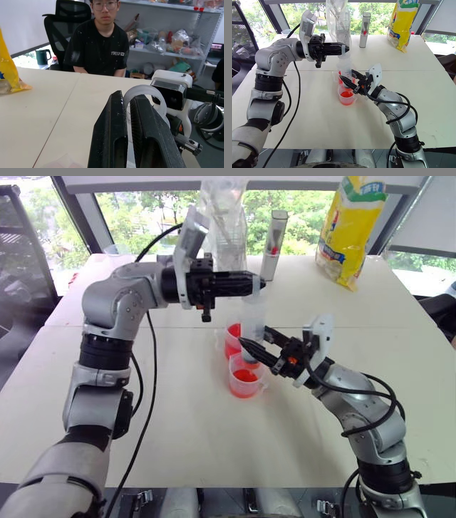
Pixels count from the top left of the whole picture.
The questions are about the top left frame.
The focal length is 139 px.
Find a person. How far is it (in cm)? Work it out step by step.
Location: (102, 38)
Endpoints: (73, 33), (128, 39)
Size in the image = sqrt((128 - 73)**2 + (39 - 33)**2) = 55 px
True size ~ 38.3 cm
Depth = focal length * true size / size in the image = 139 * 38.3 / 55 = 96.8 cm
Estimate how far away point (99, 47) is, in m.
0.930
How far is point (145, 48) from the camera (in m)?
1.484
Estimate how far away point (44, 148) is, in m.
0.315
